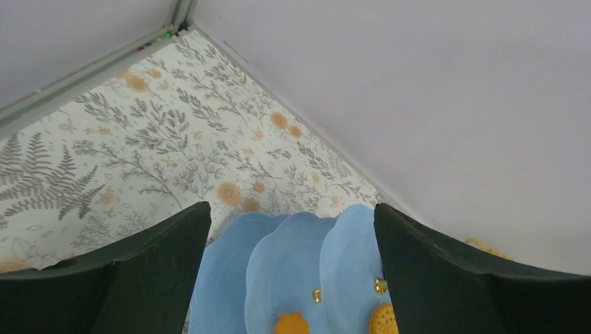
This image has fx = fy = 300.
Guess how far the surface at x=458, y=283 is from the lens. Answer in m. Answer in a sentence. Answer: The surface at x=458, y=283 appears at a camera distance of 0.072 meters.
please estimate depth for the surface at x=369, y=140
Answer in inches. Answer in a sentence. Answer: Looking through the camera, the surface at x=369, y=140 is about 24.8 inches away.
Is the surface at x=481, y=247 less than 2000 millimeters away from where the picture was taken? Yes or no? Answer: Yes
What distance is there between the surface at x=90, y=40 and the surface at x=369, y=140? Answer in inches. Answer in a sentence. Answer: In the real scene, the surface at x=90, y=40 and the surface at x=369, y=140 are separated by 20.0 inches, point to point.
